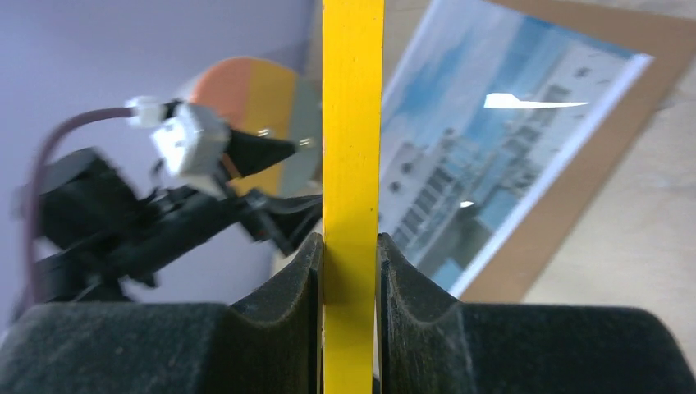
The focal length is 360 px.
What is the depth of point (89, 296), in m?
0.285
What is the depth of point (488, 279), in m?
0.440
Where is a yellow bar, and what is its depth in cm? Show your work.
Position in the image: (354, 18)
Edge pixels: (323, 196), (377, 197)
Size in the image = sqrt((377 - 323)^2 + (197 - 196)^2) = 54 px
True size ≈ 1.9 cm
Distance = focal length * true size / size in the image = 360 * 1.9 / 54 = 12.7 cm
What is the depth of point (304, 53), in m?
0.761
